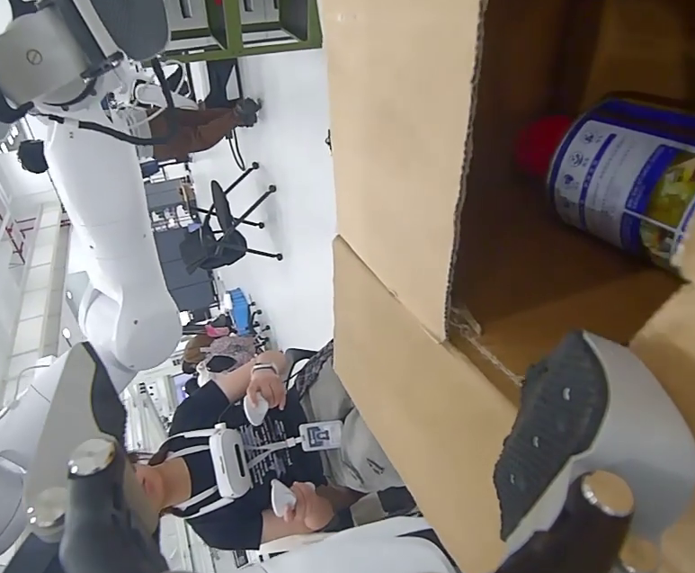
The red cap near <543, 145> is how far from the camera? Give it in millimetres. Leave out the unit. 241
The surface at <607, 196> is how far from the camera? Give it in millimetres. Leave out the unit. 195
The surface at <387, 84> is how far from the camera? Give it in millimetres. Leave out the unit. 169
